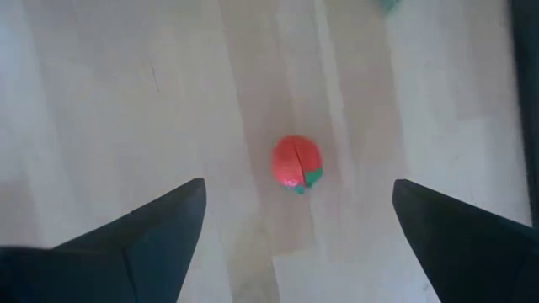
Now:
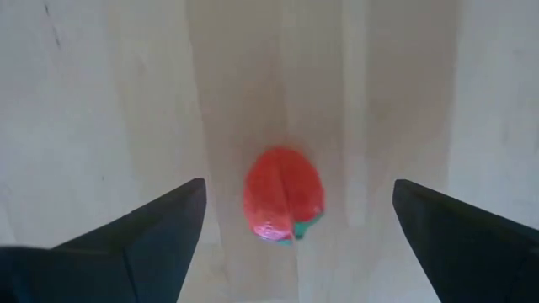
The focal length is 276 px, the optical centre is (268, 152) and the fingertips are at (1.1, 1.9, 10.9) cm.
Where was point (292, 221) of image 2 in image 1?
[303, 174]
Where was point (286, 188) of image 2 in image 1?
[297, 153]
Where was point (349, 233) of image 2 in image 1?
[345, 194]
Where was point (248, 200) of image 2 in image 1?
[275, 163]
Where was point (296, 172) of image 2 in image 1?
[302, 145]
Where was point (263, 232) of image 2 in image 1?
[286, 181]
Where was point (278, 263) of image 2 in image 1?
[299, 217]
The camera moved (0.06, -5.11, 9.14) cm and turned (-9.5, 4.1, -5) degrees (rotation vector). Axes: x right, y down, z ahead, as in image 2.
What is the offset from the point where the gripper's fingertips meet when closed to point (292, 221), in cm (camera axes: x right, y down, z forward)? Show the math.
Match in image 1: (303, 174)
Lens distortion: small
Without the rotation = (303, 174) rotated by (9.5, -4.1, 5) degrees = (283, 130)
Shift in y = 130 - 221 = -91 px
Pixels from centre = 130 - 152 = -22 px
Depth = (focal length * move down - pixels from centre * move ahead) / shift = (276 * (-5.11) - (-22) * 9.14) / (-91) = (-1410.36 - (-201.08)) / (-91) = -1209.28 / (-91) = 13.3 cm
Right of the camera = (x - centre x) * depth / focal length = (292 - 268) * 13.3 / 276 = 1.2 cm
Down from the camera = (y - centre y) * depth / focal length = (221 - 152) * 13.3 / 276 = 3.3 cm
From the fingertips = (right, down, depth) - fingertips = (1.2, 3.3, 13.3) - (1.1, 1.9, 10.9) = (0.1, 1.4, 2.4) cm
Between the fingers? no
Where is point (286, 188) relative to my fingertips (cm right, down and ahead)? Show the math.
Match in image 1: (297, 153)
Lens distortion: small
Without the rotation = (297, 153) rotated by (9.5, -4.1, 5) degrees = (279, 109)
Shift in y = 109 - 188 = -79 px
Pixels from centre = 109 - 152 = -43 px
Depth = (focal length * move down - pixels from centre * move ahead) / shift = (276 * (-5.11) - (-43) * 9.14) / (-79) = (-1410.36 - (-393.02)) / (-79) = -1017.34 / (-79) = 12.9 cm
Right of the camera = (x - centre x) * depth / focal length = (286 - 268) * 12.9 / 276 = 0.8 cm
Down from the camera = (y - centre y) * depth / focal length = (188 - 152) * 12.9 / 276 = 1.7 cm
From the fingertips = (right, down, depth) - fingertips = (0.8, 1.7, 12.9) - (1.1, 1.9, 10.9) = (-0.3, -0.2, 2.0) cm
Between the fingers? no
